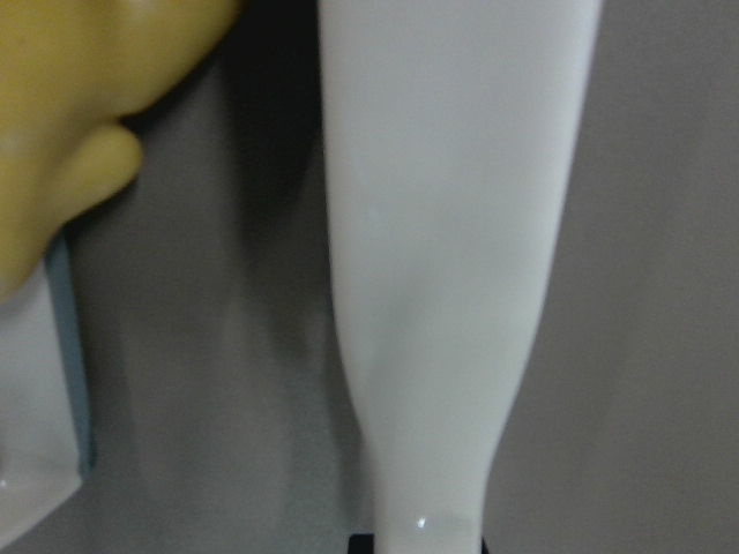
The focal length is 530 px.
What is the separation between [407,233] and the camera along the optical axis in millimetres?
93

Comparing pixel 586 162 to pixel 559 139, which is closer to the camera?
pixel 559 139

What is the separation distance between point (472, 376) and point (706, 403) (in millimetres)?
117

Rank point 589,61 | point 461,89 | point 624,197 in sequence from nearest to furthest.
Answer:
point 461,89, point 589,61, point 624,197

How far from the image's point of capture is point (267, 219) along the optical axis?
141 mm

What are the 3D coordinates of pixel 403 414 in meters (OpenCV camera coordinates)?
(0.007, 0.028, 0.107)

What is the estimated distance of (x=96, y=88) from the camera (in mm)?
104

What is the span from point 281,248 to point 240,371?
40 mm

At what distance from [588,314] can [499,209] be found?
8.1 centimetres

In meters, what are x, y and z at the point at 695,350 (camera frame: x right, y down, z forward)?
(0.101, 0.023, 0.166)

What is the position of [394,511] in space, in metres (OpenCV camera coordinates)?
(0.005, 0.051, 0.115)

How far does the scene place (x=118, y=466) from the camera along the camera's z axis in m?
0.166

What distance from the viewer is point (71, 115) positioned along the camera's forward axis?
0.103m

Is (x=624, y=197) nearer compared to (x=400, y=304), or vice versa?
(x=400, y=304)

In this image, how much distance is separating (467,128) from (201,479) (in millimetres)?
140

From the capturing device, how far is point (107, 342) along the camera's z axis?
0.492 ft

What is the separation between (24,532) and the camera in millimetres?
171

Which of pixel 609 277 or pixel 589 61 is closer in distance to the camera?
pixel 589 61

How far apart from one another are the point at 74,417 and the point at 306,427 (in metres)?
0.066

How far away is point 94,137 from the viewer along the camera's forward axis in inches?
4.37

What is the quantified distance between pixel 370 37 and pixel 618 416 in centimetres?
14.7

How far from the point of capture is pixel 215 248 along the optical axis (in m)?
0.142

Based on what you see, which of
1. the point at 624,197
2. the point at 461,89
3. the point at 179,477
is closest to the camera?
the point at 461,89
